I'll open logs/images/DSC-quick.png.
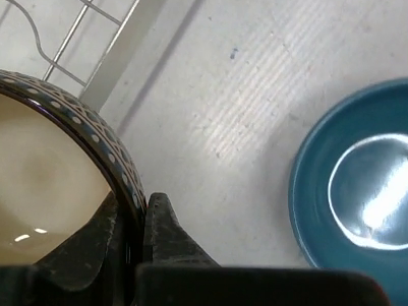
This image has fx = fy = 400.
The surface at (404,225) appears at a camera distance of 23.8 centimetres.
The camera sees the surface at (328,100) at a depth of 24.7 centimetres.
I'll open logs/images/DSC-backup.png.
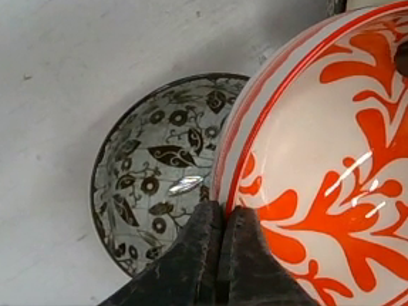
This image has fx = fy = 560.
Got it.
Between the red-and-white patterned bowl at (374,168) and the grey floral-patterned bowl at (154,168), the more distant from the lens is the grey floral-patterned bowl.
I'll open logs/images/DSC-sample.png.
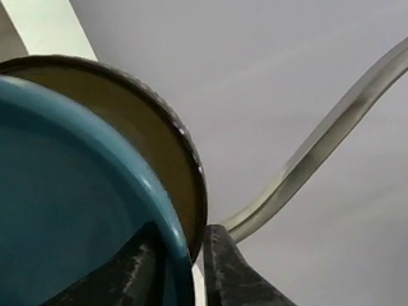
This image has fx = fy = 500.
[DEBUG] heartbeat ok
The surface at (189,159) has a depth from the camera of 18.3 centimetres.
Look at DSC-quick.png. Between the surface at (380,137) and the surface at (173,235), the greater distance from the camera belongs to the surface at (380,137).
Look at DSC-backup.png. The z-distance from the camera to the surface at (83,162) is 31.3 centimetres.
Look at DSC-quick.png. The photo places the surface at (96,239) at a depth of 9.4 centimetres.
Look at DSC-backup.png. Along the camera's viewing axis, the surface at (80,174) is 31.5 centimetres out.
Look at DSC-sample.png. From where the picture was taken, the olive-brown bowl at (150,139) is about 18.0 centimetres away.
